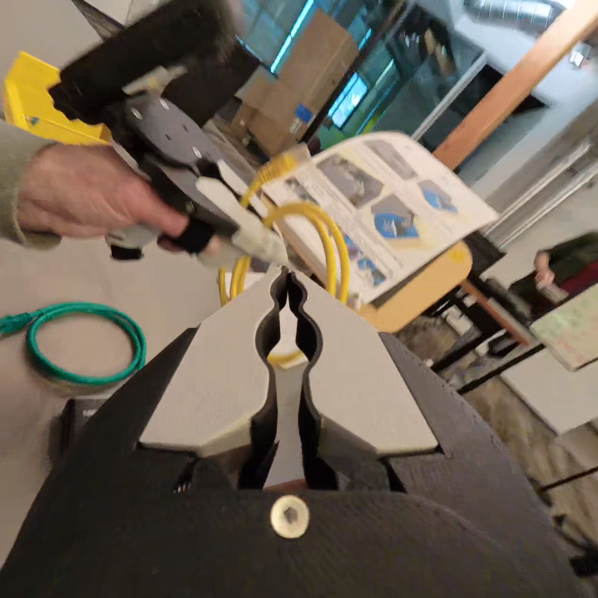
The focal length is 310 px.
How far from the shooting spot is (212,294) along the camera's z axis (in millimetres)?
549

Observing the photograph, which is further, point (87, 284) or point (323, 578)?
point (87, 284)

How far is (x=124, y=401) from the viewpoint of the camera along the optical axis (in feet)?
0.23

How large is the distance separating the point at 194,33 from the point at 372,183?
1.508ft

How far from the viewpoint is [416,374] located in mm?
81

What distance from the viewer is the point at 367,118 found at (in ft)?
14.78

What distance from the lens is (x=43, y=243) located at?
0.23 metres

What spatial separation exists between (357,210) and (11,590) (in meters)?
0.56

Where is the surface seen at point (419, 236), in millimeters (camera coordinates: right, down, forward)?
(202, -105, 538)

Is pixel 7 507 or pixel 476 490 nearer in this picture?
pixel 476 490

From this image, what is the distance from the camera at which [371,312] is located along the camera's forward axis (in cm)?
48.1

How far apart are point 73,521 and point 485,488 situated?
0.237 ft

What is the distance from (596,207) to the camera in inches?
140.40

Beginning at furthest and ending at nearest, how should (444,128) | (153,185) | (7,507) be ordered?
(444,128), (7,507), (153,185)

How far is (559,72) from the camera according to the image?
3.16m

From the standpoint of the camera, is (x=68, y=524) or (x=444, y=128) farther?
(x=444, y=128)

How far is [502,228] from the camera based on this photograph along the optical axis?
394.1 centimetres

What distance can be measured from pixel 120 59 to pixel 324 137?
536.8 centimetres

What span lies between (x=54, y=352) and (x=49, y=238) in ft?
0.49

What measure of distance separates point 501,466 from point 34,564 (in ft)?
0.27

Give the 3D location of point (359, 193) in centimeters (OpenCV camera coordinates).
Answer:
(10.7, -18.9, 56.6)

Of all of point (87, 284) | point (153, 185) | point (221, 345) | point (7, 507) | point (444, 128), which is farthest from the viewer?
point (444, 128)

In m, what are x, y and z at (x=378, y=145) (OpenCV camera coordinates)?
(0.156, -0.306, 0.633)
